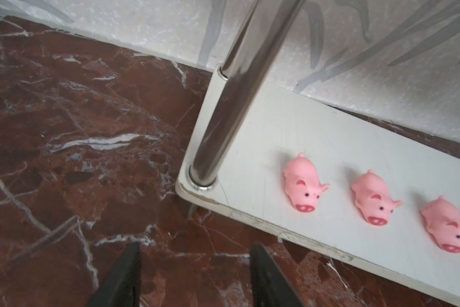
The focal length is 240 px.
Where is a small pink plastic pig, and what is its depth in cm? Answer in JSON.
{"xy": [446, 226], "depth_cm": 24.0}
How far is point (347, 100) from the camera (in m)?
0.512
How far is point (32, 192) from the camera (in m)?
0.242
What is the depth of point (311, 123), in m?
0.320
